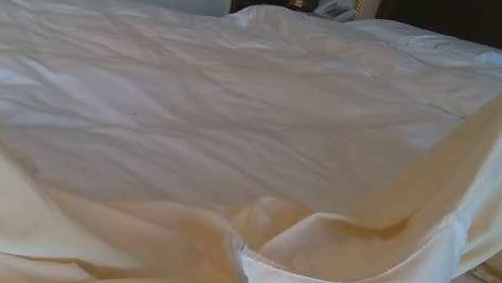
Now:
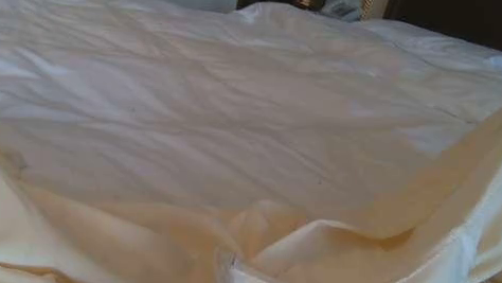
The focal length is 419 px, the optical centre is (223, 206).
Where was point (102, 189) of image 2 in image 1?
[110, 190]
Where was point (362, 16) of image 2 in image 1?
[355, 16]
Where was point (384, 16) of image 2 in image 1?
[377, 16]
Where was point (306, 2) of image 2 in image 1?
[299, 4]
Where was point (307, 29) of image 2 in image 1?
[301, 30]
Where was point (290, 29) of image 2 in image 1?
[284, 31]
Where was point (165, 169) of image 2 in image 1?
[169, 169]
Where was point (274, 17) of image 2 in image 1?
[268, 19]
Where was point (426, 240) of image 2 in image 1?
[419, 227]
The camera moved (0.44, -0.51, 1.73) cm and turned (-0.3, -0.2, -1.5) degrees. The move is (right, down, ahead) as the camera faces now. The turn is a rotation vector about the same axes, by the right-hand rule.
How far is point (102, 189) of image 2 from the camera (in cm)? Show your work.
In image 1: (110, 190)
Lens distortion: small
Corrected for the turn = (110, 190) rotated by (0.3, 0.2, 1.5) degrees = (112, 185)
Parallax in x = 112 - 102 = 10 px
Pixels from centre = 112 - 223 = -111 px
Depth = (focal length * move right - pixels from centre * move ahead) / parallax = (419 * 0.44 - (-111) * 1.73) / 10 = (184.36 - (-192.03)) / 10 = 376.39 / 10 = 37.6 cm
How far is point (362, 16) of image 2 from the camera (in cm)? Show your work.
In image 1: (355, 16)
Lens distortion: small
Corrected for the turn = (355, 16) rotated by (0.3, 0.2, 1.5) degrees = (362, 17)
Parallax in y = 17 - 16 = 1 px, too small to triangulate
Depth by eye: about 246.8 cm
